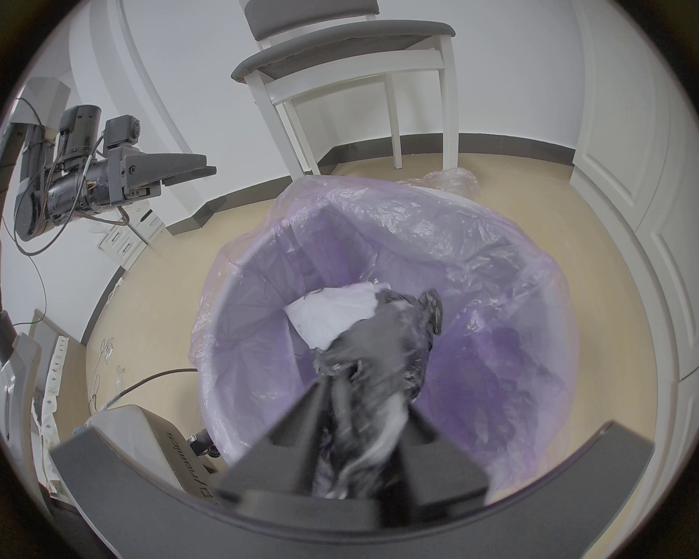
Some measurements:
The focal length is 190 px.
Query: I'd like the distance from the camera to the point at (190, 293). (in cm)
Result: approx. 58.9 centimetres
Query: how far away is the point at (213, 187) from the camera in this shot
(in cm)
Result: approx. 85.0 centimetres
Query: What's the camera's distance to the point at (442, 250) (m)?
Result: approx. 0.137 metres
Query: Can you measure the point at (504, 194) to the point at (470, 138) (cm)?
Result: approx. 38.6 centimetres
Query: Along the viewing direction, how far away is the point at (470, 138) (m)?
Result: approx. 0.613 metres
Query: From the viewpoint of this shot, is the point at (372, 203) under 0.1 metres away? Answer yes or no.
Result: no
